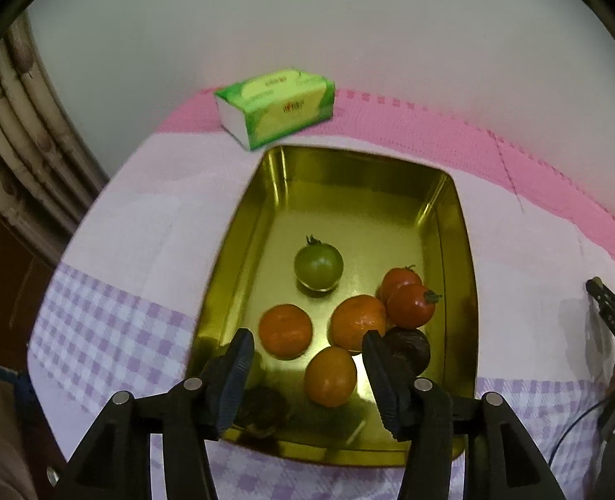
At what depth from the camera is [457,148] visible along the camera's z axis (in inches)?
11.77

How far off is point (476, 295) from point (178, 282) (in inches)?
9.25

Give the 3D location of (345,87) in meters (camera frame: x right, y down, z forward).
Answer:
(0.064, -0.281, 0.372)

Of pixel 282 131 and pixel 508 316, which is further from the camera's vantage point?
pixel 282 131

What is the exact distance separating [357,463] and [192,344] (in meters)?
0.117

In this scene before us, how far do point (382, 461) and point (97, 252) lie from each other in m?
0.336

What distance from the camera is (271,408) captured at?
131 millimetres

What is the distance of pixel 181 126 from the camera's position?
34.3 centimetres

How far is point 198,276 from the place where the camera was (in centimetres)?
20.6

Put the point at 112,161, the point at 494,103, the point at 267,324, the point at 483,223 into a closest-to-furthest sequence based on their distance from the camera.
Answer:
the point at 267,324, the point at 483,223, the point at 494,103, the point at 112,161

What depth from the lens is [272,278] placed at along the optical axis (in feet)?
0.667

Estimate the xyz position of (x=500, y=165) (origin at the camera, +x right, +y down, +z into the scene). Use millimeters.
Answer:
(290, -134, 289)

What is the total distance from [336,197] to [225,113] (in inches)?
7.54

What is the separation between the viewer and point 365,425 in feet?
0.475

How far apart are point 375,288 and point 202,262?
150mm

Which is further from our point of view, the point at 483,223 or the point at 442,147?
the point at 442,147

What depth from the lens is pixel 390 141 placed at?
29.9cm

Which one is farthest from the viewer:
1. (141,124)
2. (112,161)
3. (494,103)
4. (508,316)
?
(112,161)

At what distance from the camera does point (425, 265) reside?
20.7 centimetres

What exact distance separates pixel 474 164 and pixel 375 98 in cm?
19.1

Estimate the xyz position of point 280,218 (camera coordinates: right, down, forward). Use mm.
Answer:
(-24, -30, 234)

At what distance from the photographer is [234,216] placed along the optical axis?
0.177 metres

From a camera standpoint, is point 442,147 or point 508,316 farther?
point 442,147
